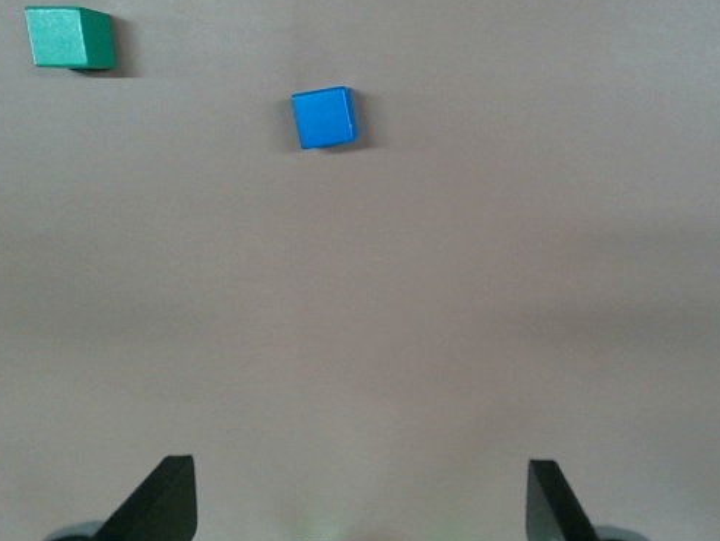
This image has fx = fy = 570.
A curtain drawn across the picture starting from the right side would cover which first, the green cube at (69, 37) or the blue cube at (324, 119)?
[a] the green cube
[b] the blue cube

b

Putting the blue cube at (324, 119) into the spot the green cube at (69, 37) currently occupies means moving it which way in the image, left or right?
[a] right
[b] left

b

